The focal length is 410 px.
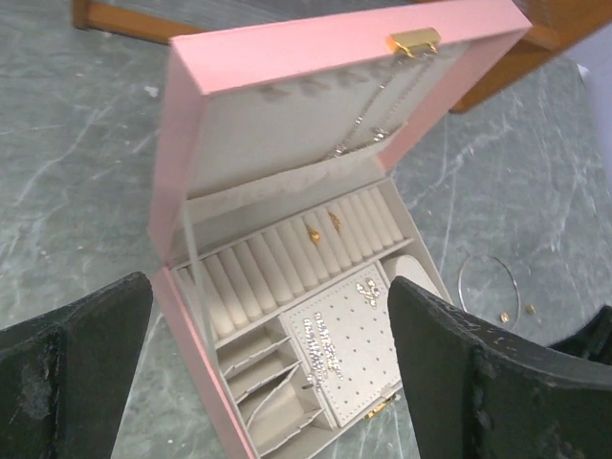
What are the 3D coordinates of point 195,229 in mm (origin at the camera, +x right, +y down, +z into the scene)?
(-79, 0, 293)

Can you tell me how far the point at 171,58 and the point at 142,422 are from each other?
0.939 feet

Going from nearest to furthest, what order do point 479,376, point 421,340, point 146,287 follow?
1. point 479,376
2. point 421,340
3. point 146,287

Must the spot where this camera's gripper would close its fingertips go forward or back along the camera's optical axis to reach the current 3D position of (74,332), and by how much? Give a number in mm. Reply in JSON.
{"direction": "back", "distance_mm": 58}

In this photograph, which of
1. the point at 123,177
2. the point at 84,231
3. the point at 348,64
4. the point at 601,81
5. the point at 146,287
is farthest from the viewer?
the point at 601,81

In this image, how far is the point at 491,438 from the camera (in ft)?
0.248

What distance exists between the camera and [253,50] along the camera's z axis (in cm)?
15.7

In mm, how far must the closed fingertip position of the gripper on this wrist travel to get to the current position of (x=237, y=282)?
171

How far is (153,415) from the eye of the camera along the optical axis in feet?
1.065

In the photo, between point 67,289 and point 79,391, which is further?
point 67,289

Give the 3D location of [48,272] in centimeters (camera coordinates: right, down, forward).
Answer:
(-20.4, 3.4, 31.4)

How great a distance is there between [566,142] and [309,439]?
69.0 centimetres

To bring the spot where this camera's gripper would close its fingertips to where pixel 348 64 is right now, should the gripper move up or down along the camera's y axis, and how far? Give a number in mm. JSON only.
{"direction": "up", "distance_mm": 89}

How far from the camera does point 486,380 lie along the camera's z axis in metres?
0.078

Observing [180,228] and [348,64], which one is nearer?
[348,64]

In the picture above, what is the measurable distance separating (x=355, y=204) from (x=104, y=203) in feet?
0.734

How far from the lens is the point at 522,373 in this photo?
67mm

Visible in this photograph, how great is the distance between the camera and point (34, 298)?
12.04 inches

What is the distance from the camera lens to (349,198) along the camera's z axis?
0.388 meters

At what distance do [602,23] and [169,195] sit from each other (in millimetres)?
468

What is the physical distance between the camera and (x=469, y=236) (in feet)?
1.817

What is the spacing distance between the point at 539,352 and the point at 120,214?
342 mm

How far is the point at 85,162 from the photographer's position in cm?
34.9

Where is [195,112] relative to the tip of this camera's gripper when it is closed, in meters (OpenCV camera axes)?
(-0.028, -0.062, 0.005)

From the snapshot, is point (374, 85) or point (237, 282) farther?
point (237, 282)

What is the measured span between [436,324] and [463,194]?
1.663 ft

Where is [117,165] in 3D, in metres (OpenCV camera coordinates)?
(-0.170, -0.057, 0.361)
